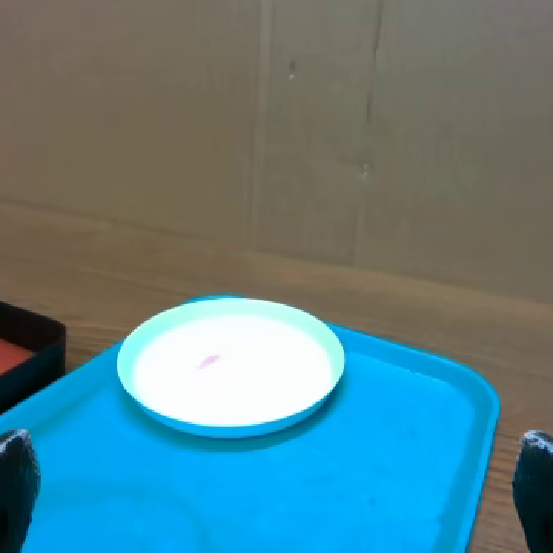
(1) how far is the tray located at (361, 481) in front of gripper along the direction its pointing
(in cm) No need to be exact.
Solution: 16 cm
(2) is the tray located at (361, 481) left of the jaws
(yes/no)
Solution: no
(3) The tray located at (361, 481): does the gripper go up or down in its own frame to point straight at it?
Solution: down
